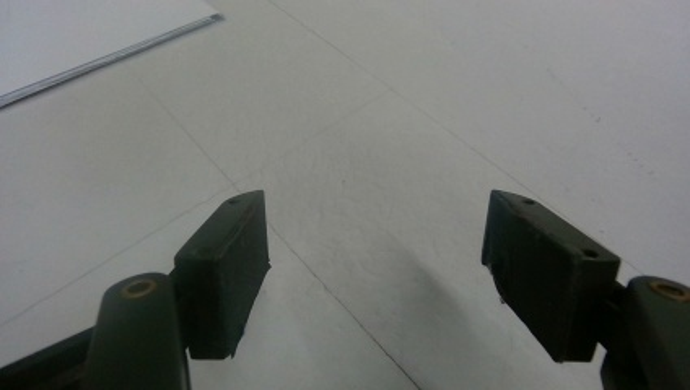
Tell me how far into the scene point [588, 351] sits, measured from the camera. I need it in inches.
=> That's 2.7 in.
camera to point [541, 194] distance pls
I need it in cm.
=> The camera is 15.2 cm from point [541, 194].
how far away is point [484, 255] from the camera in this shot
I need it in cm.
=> Approximately 10.7 cm.
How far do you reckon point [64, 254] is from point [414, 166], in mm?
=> Straight line: 132 mm.
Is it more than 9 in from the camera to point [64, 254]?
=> no
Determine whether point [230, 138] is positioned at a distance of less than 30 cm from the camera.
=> yes
